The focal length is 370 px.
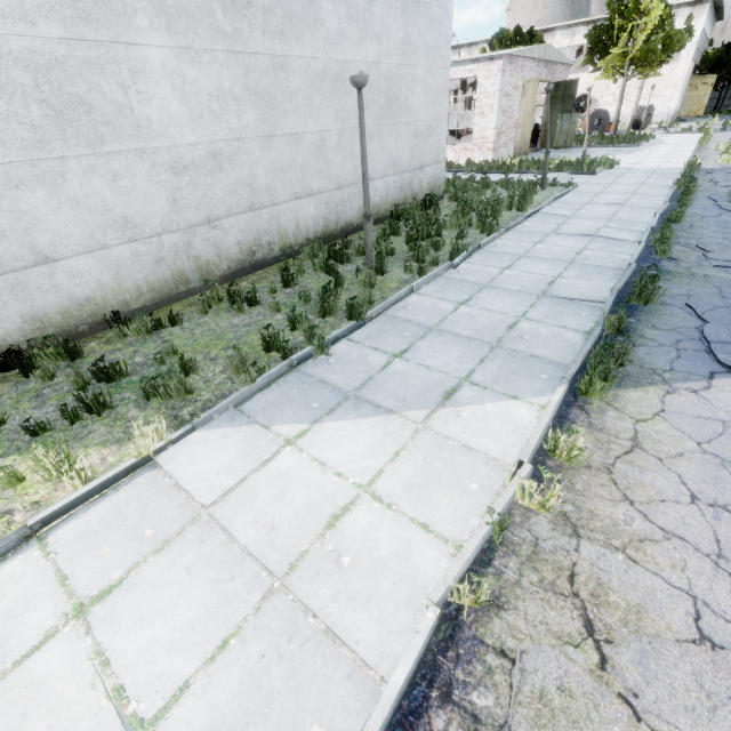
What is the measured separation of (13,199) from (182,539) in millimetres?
5429

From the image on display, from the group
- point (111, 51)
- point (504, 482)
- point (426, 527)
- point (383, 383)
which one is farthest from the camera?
point (111, 51)

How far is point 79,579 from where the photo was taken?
2805mm

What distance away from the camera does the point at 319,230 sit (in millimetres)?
9609

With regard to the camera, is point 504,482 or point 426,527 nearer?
point 426,527

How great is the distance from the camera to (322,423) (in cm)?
408

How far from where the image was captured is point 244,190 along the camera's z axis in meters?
7.67

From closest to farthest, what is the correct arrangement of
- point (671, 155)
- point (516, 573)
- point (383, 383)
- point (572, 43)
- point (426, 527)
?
1. point (516, 573)
2. point (426, 527)
3. point (383, 383)
4. point (671, 155)
5. point (572, 43)

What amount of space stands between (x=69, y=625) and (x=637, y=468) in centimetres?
467

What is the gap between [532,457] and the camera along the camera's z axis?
3447 mm

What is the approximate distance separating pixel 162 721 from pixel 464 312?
224 inches

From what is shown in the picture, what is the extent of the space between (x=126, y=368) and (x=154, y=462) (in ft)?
6.50

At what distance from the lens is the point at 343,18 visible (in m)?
8.25

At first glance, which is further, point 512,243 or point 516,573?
point 512,243

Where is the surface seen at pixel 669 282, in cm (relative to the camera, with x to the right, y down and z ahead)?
(543, -148, 652)

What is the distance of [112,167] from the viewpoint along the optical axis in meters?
5.82

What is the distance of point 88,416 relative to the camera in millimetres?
4383

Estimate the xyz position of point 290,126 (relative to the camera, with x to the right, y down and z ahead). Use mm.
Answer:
(-1645, -5263, 8039)

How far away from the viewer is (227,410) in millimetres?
4277

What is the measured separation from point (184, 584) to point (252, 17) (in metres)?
9.05

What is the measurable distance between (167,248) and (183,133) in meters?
2.01

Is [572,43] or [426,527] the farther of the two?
[572,43]

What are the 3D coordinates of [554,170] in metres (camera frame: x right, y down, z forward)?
(8.91, -9.17, 17.22)
